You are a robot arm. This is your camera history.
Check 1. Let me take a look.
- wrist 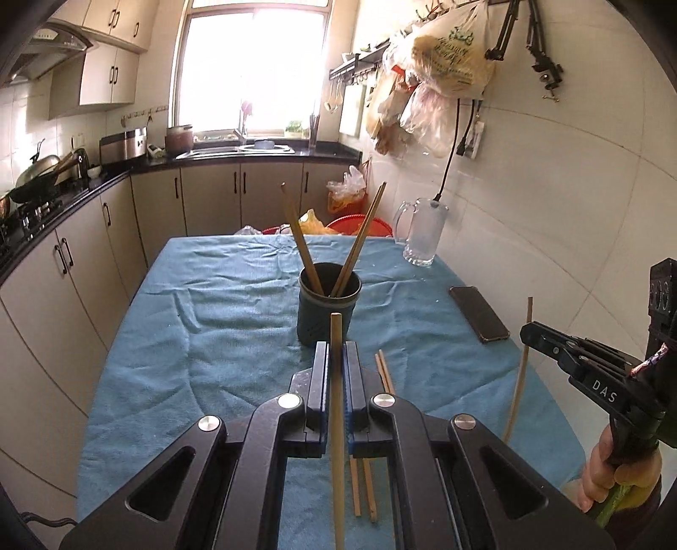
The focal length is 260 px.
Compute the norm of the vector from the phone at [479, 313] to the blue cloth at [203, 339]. Roughly 0.507 m.
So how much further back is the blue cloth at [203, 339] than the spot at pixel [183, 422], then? Roughly 0.111 m.
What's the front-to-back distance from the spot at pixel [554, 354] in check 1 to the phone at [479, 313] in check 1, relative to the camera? Roughly 0.332 m.
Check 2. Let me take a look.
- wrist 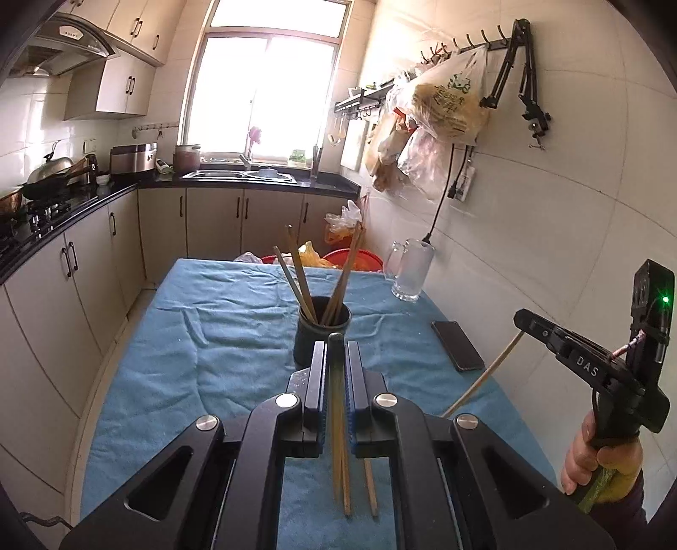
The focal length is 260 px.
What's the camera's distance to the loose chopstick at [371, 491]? Roughly 0.243 m.
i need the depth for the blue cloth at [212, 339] Roughly 0.418 m.
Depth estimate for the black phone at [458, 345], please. Roughly 0.535 m.
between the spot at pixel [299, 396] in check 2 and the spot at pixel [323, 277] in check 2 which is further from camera The spot at pixel [323, 277] in check 2.
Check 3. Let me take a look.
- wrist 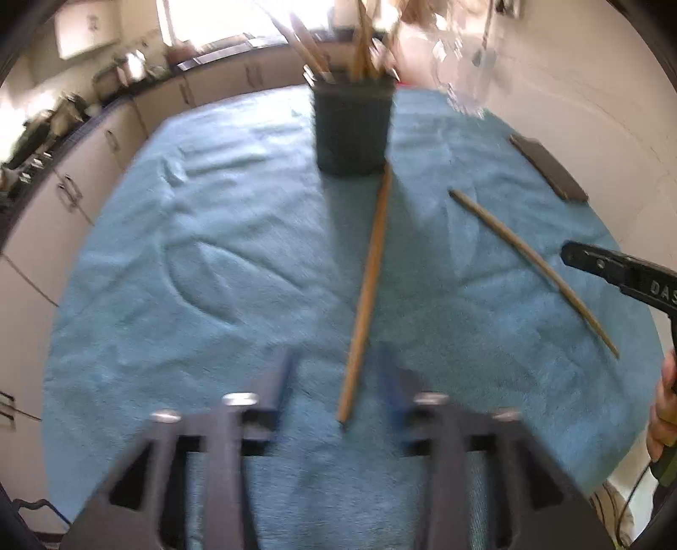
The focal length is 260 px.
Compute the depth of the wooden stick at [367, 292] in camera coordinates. Roughly 0.173 m.
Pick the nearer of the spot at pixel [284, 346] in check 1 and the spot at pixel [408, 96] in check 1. The spot at pixel [284, 346] in check 1.
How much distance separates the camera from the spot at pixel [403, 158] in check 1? Roughly 1.001 m.
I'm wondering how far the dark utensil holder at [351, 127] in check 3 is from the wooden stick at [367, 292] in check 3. Roughly 0.140 m.
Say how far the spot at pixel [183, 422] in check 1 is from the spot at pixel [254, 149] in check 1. Roughly 1.620 m.
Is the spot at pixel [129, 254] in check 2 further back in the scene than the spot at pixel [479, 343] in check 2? Yes.
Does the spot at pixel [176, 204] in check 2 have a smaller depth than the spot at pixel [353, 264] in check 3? No.
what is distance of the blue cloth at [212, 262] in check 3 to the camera Roughly 0.187 m.
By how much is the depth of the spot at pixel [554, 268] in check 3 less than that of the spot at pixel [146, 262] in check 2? 1.276 m.
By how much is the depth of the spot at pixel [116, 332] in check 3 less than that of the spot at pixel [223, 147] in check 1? 1.407 m.
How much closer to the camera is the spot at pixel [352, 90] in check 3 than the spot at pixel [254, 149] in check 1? 1.287 m.
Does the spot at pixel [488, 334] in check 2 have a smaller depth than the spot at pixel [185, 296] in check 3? No.
